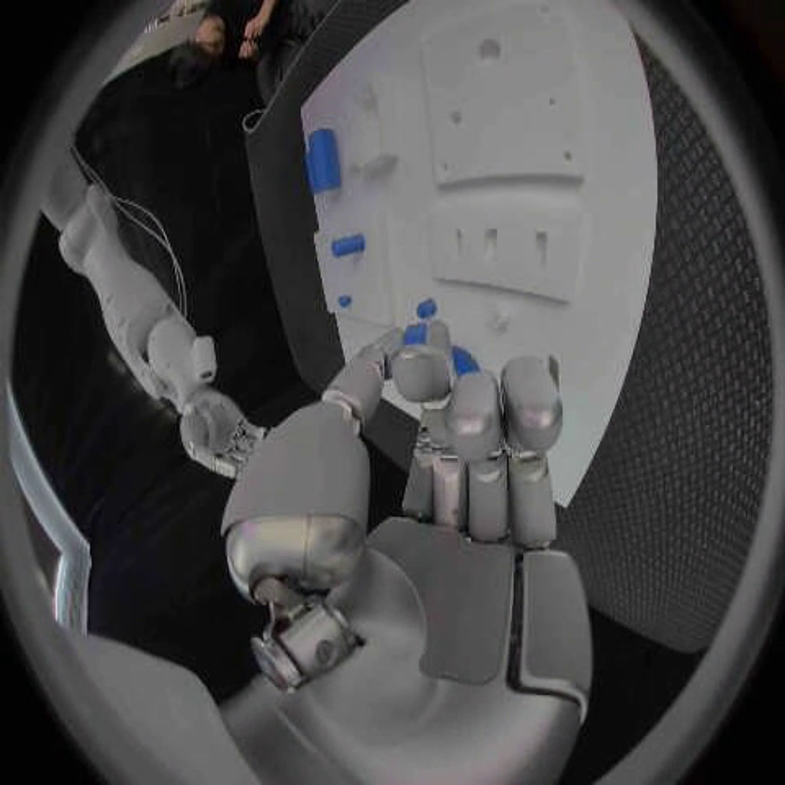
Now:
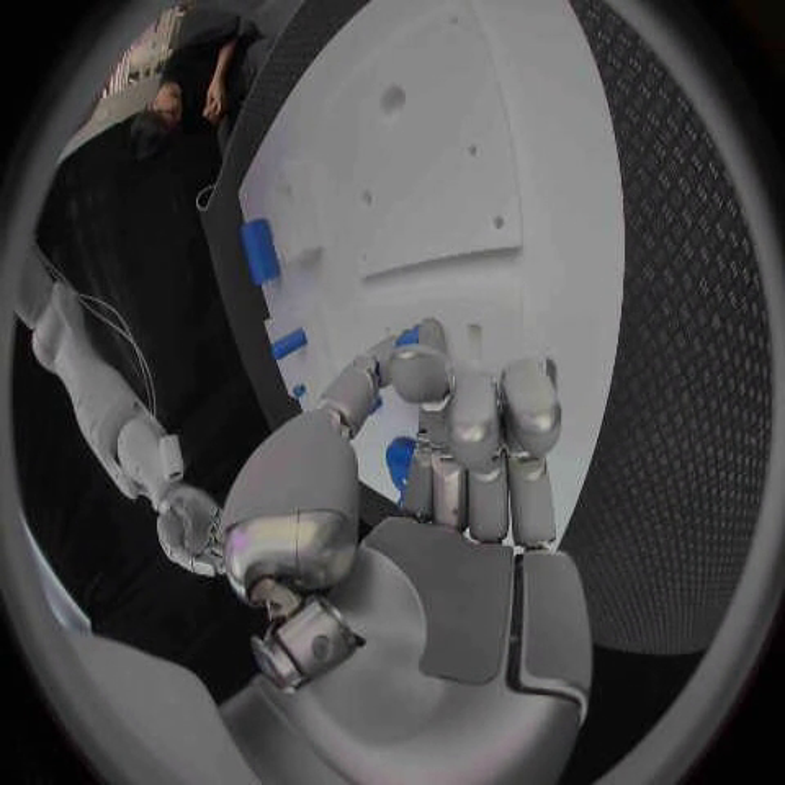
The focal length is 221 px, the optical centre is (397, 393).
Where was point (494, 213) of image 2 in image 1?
[565, 148]
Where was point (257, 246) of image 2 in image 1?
[324, 152]
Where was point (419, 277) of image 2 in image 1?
[495, 191]
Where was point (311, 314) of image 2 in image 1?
[374, 221]
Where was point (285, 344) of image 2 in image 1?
[345, 242]
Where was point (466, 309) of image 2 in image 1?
[536, 221]
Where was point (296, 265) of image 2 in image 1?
[365, 173]
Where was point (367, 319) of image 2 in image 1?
[438, 224]
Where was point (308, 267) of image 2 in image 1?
[377, 176]
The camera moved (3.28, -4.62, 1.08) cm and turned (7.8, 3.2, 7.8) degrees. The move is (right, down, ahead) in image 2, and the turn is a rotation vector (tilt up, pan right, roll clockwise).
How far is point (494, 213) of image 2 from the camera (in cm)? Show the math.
Same point in image 1: (565, 148)
Lens distortion: too large to triangulate
Estimated depth: about 8.2 cm
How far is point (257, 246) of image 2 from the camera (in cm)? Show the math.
Same point in image 1: (324, 152)
Lens distortion: too large to triangulate
Estimated depth: about 18.9 cm
